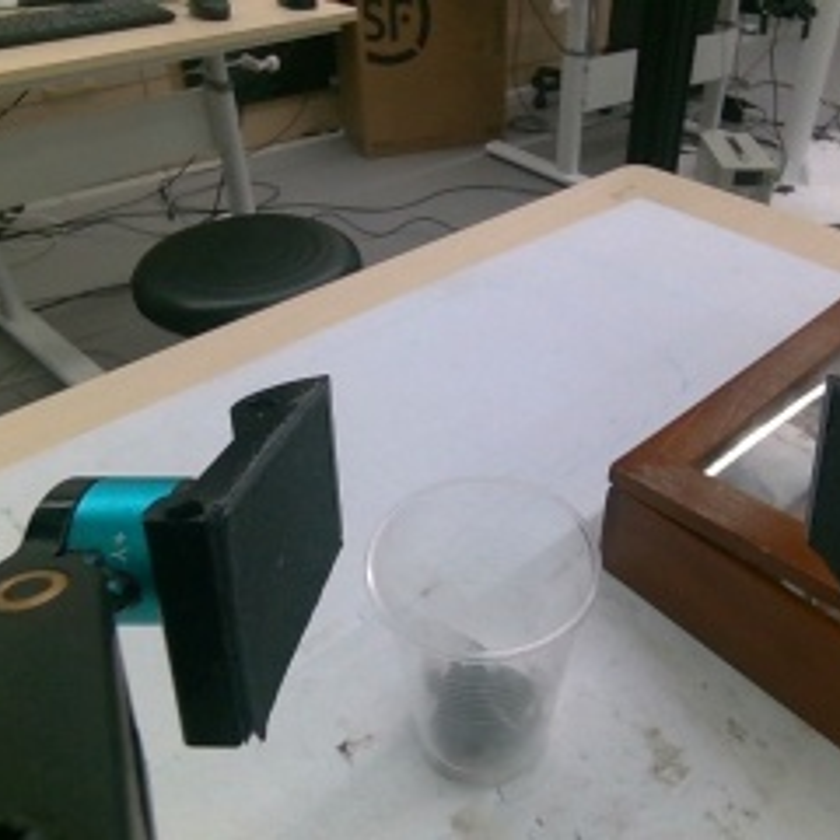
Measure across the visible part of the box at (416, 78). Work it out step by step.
True span ≈ 55.1 cm
Opposite edges: (341, 78), (505, 78)
Span in pixels = 505 - 341 = 164 px
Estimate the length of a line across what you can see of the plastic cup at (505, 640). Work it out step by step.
True span ≈ 9.8 cm
Opposite edges: (453, 484), (542, 750)
Span in pixels = √((542 - 453)² + (750 - 484)²) = 280 px
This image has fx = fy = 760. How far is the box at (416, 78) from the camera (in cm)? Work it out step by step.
Depth = focal length × true span / span in pixels = 760 × 55.1 / 164 = 255.3 cm
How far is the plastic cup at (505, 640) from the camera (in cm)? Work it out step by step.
Depth = focal length × true span / span in pixels = 760 × 9.8 / 280 = 26.6 cm
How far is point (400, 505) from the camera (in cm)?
24.3
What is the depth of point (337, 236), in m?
1.12
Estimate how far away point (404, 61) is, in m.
2.41
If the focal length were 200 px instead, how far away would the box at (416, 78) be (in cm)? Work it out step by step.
Depth = focal length × true span / span in pixels = 200 × 55.1 / 164 = 67.2 cm
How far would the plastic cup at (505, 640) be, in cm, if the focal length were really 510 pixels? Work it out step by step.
Depth = focal length × true span / span in pixels = 510 × 9.8 / 280 = 17.9 cm
